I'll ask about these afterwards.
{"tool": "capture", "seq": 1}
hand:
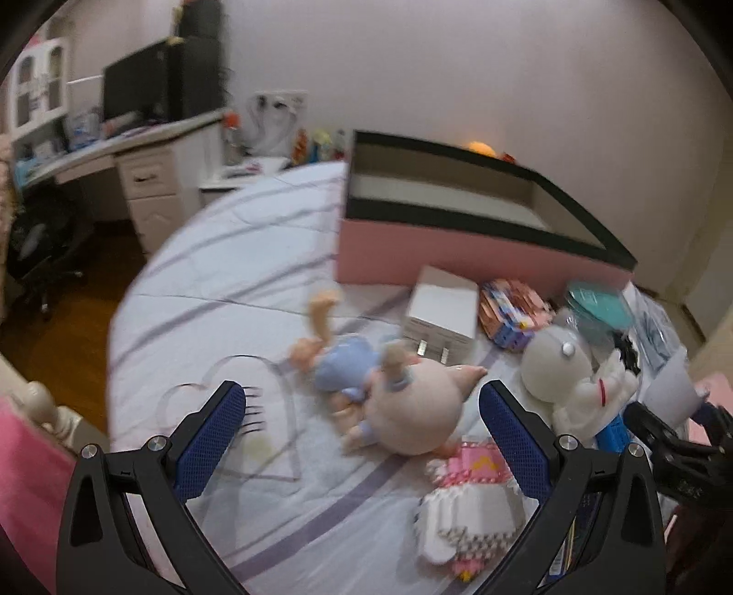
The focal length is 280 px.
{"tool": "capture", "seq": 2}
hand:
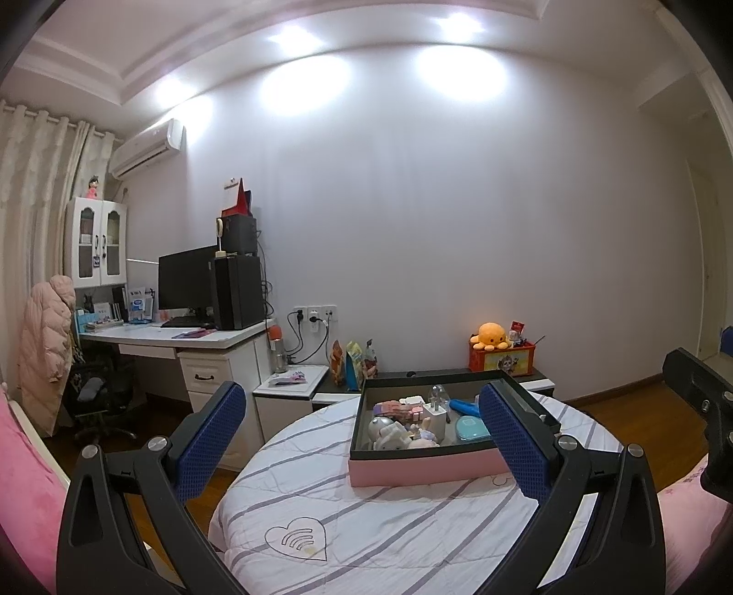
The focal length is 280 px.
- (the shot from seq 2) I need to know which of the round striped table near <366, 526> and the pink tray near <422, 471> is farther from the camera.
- the pink tray
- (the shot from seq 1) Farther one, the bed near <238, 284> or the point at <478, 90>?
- the point at <478, 90>
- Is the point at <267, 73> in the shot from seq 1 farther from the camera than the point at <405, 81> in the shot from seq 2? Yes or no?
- no
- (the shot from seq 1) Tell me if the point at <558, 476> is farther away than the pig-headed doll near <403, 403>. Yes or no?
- no
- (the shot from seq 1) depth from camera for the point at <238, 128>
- 1048 mm
